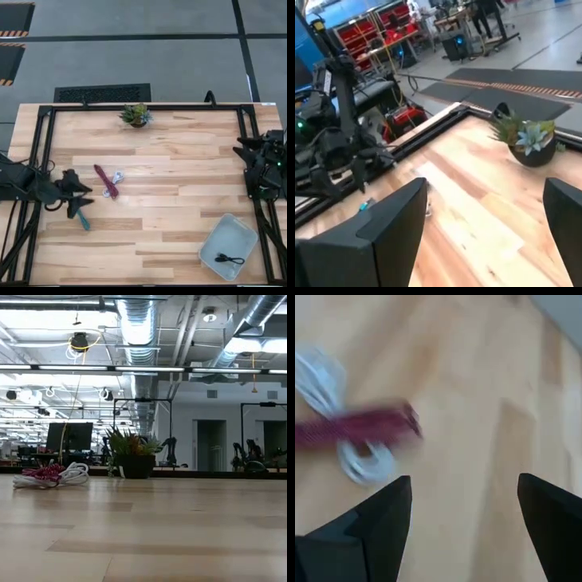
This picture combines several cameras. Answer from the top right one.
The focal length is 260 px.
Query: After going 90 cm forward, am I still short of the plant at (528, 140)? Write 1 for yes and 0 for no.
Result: 0
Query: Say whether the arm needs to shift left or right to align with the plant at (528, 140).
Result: Right.
